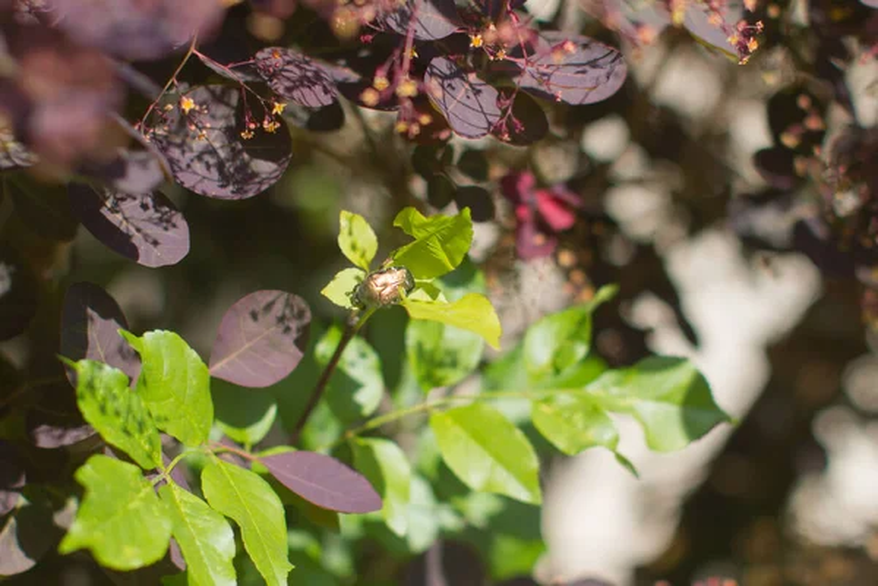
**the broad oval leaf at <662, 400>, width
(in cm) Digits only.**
3.3

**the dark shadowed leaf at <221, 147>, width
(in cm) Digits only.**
4.0

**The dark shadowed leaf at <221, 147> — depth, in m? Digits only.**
0.404

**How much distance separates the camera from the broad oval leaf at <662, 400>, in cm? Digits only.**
45.7

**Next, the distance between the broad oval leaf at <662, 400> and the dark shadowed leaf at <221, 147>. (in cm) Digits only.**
18.1

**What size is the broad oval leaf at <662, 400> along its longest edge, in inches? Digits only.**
2.0

